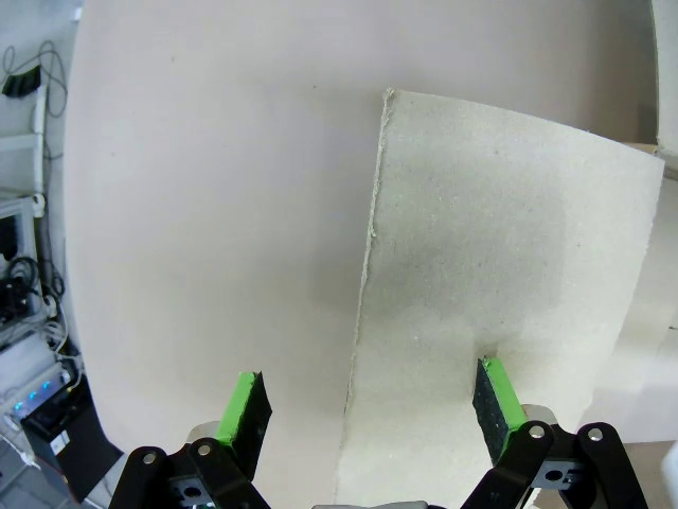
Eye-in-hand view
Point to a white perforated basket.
No white perforated basket in view, so I can't say.
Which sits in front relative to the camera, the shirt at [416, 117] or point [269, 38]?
I can't see the shirt here.
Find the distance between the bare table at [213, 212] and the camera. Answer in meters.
Roughly 0.281 meters
